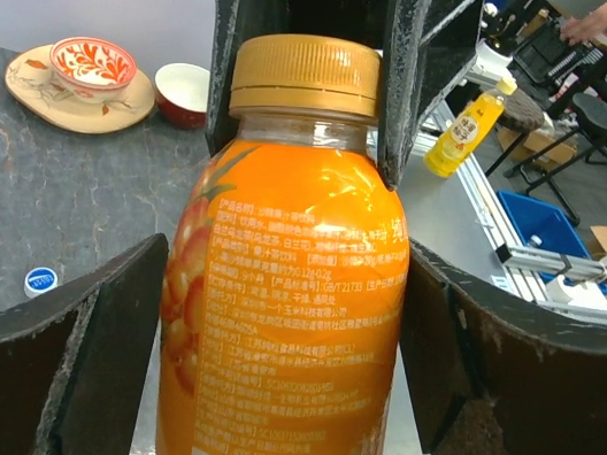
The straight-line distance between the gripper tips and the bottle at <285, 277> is 5.5 centimetres.
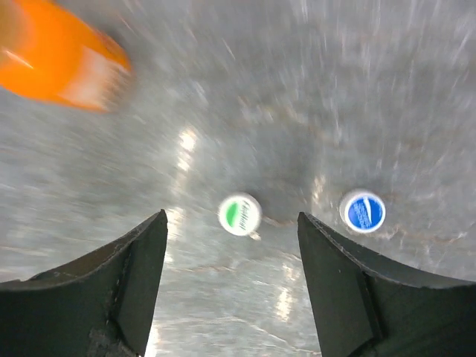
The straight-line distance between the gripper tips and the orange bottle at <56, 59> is 13.7 centimetres.
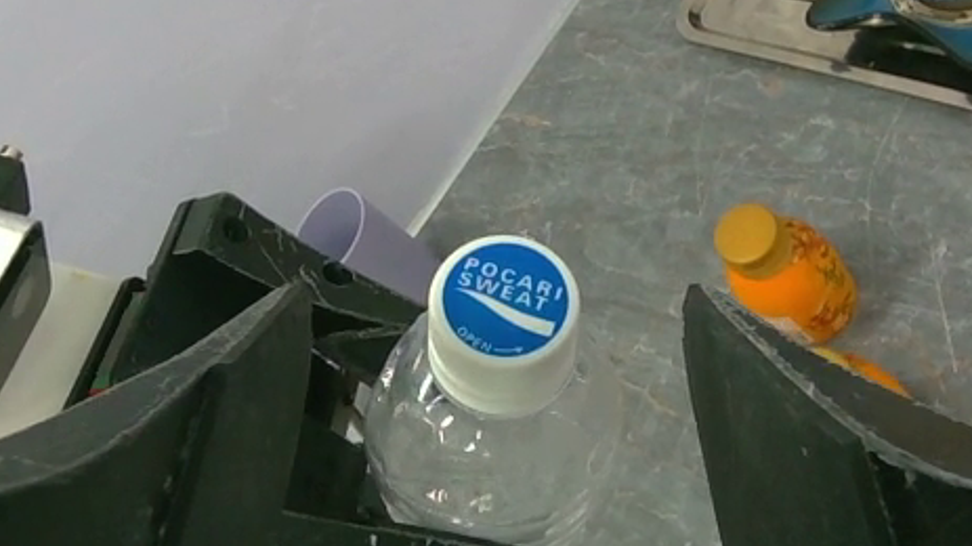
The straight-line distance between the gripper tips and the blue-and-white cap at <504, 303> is 1.3 centimetres.
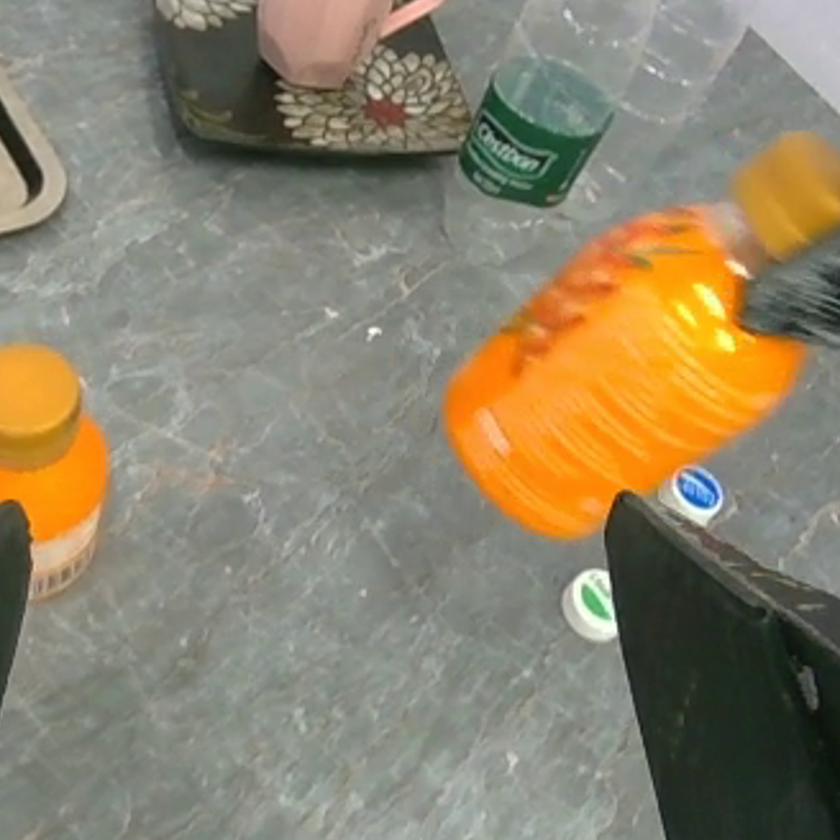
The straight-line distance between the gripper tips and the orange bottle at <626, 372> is 12.3 centimetres.
